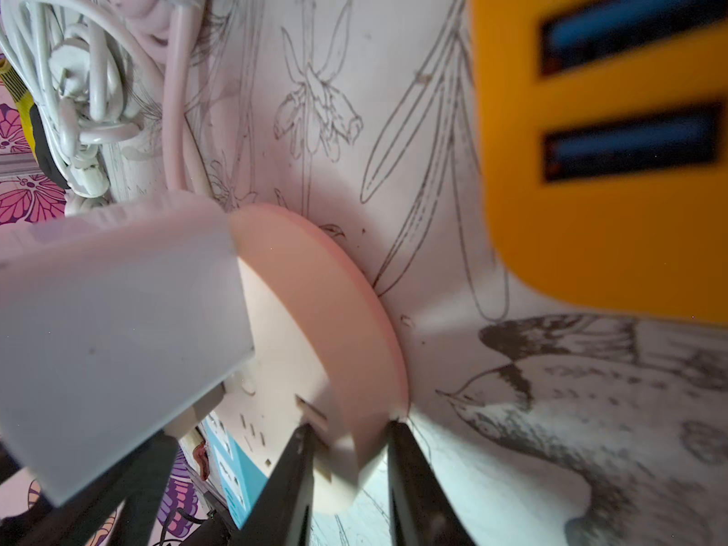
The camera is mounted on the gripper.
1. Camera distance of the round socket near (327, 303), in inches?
3.3 inches.
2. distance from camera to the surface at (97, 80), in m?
0.169 metres.
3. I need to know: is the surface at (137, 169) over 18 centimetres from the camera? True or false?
True.
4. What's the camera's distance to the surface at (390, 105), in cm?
7.4 centimetres.
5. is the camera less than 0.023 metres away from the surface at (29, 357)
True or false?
False.
